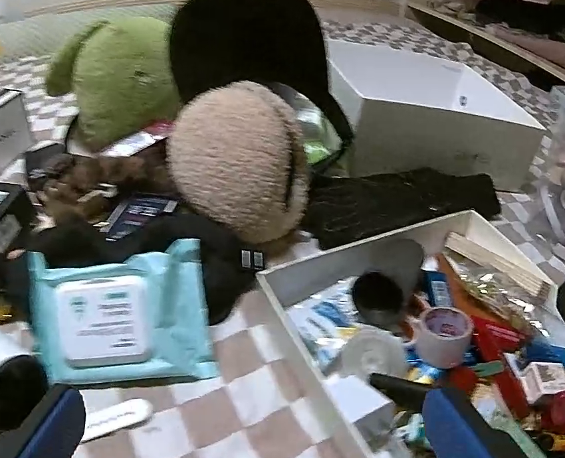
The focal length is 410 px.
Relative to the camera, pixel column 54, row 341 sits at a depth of 259 millimeters.
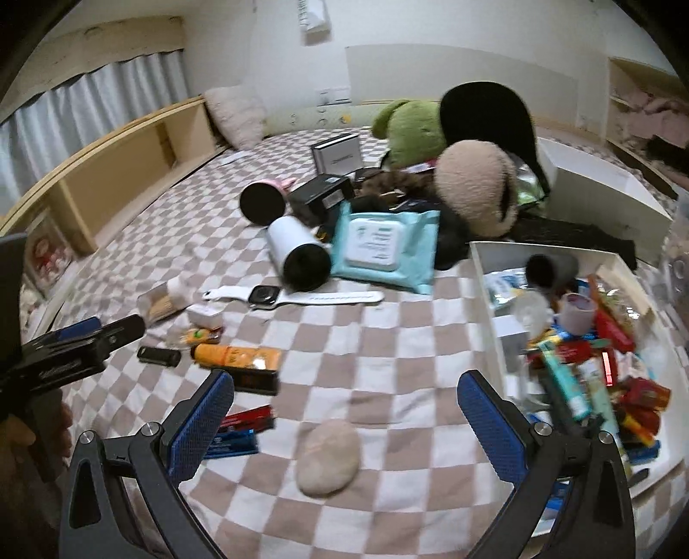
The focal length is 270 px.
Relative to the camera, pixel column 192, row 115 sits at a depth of 797 millimeters.
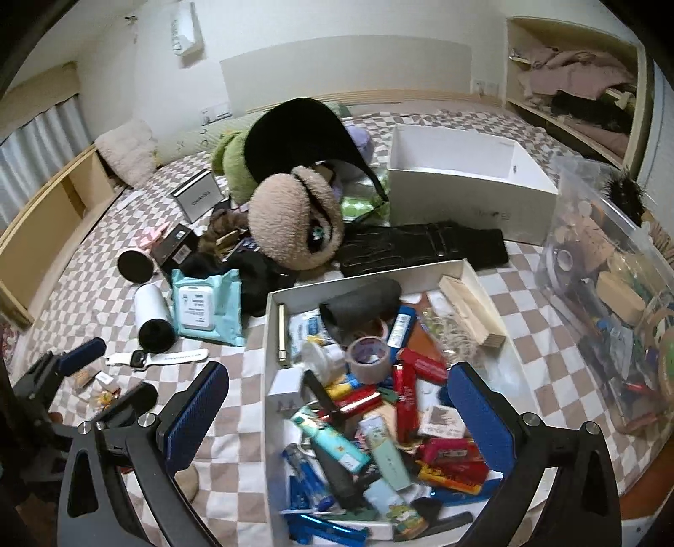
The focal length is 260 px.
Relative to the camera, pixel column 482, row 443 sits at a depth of 74 millimeters.
